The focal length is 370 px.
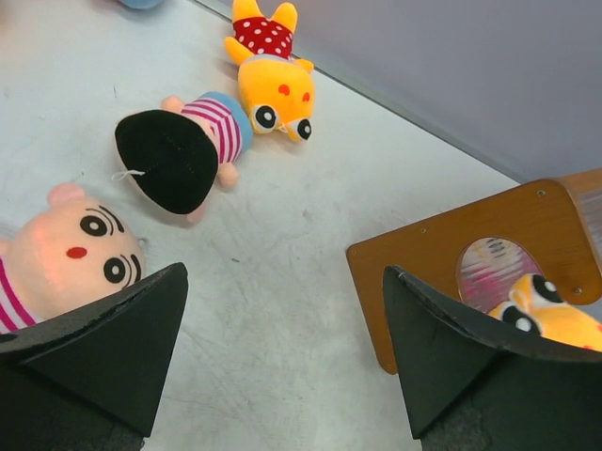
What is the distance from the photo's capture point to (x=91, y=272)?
1.003ft

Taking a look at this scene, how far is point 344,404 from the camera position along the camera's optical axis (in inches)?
19.47

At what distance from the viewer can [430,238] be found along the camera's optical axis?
416mm

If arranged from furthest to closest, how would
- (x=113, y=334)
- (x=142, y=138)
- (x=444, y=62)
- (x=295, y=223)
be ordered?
(x=444, y=62), (x=295, y=223), (x=142, y=138), (x=113, y=334)

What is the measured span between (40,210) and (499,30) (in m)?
0.645

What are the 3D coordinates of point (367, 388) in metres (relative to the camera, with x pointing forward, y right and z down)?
(0.516, 0.096, 0.223)

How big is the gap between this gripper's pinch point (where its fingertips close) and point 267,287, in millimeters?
341

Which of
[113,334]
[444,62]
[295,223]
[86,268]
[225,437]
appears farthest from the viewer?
[444,62]

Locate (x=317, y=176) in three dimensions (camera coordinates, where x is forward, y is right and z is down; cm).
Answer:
(56.5, 2.8, -8.2)

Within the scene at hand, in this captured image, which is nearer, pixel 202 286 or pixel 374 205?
pixel 202 286

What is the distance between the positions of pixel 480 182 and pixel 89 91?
0.706 m

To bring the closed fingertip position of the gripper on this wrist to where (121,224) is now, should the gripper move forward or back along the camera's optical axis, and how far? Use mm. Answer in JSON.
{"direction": "forward", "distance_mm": 206}

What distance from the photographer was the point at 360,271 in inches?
20.85

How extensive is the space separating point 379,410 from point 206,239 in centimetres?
33.8

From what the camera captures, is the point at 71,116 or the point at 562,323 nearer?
the point at 562,323

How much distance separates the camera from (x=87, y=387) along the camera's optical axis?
0.262 feet

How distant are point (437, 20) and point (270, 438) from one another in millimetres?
615

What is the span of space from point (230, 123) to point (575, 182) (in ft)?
1.171

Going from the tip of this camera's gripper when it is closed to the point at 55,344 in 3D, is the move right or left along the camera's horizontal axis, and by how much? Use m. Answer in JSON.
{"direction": "left", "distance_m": 0.043}

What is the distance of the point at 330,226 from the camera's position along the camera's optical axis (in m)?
0.554

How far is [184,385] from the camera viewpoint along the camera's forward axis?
16.07 inches

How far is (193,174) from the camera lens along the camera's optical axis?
1.243 feet

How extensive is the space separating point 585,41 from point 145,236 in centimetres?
66.5

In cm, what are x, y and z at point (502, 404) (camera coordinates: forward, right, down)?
(6.3, 3.5, 3.0)

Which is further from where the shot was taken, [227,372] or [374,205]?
[374,205]

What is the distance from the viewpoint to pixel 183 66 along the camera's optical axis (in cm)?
50.2

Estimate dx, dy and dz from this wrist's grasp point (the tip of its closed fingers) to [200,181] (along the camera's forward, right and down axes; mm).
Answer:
(240, -98, -67)
